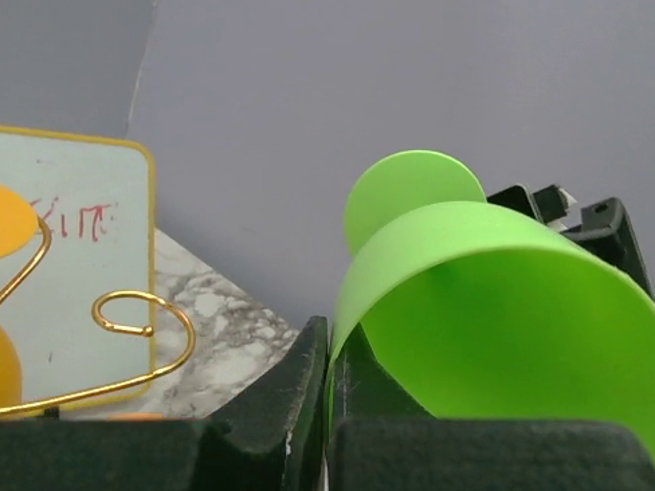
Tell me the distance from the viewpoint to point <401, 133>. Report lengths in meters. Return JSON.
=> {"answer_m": 0.689}
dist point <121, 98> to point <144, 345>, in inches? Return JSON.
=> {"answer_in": 17.6}
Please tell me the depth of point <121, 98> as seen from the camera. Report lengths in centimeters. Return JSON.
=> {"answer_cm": 85.3}
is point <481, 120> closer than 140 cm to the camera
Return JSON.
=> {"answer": true}
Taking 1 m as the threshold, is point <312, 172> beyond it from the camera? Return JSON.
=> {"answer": false}
